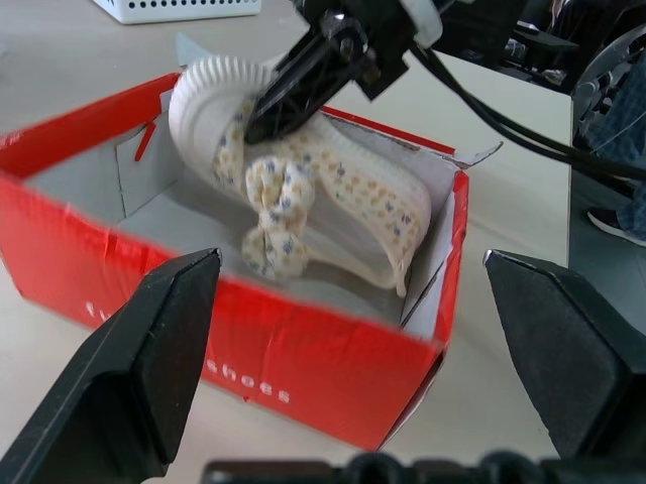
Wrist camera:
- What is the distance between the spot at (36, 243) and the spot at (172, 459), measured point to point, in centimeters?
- It comes to 12.1 cm.
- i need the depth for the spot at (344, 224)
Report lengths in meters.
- Maybe 0.210 m.
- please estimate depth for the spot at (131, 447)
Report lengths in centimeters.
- 6.4 cm.
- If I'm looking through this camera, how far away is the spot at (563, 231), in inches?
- Roughly 12.5 in.
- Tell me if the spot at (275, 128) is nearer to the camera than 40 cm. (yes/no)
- Yes.
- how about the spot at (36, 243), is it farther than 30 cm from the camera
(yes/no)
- No.
